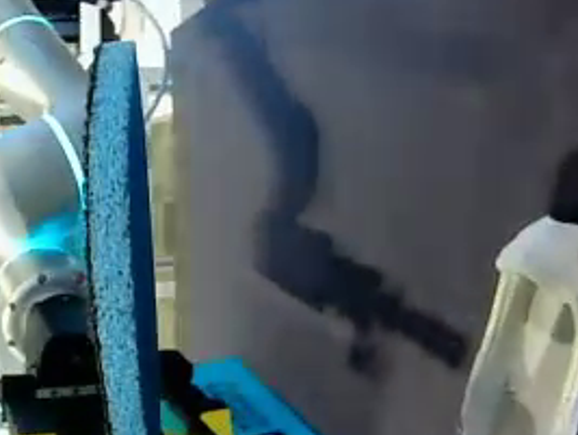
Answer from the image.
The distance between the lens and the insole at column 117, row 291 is 6 cm.
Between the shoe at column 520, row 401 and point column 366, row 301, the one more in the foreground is the shoe at column 520, row 401.
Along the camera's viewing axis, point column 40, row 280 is 33 cm out.
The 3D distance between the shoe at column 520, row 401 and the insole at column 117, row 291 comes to 28 cm.
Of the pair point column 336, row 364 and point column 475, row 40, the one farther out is point column 336, row 364.
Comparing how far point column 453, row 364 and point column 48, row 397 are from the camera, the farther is point column 453, row 364.
